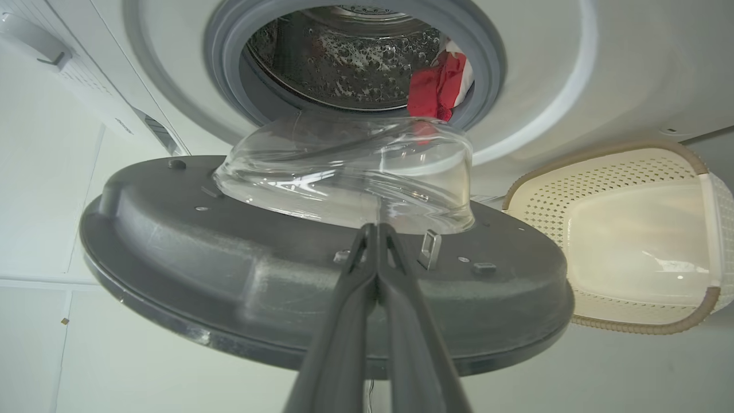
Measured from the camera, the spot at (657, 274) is 14.5 in away.
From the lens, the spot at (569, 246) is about 17.8 in away.
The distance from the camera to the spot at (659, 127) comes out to 8.0 in.
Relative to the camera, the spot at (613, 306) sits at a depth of 16.0 in.
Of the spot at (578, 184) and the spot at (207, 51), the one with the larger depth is the spot at (578, 184).
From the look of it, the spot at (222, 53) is 8.1 in from the camera.
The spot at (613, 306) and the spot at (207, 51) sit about 23.0 in from each other.
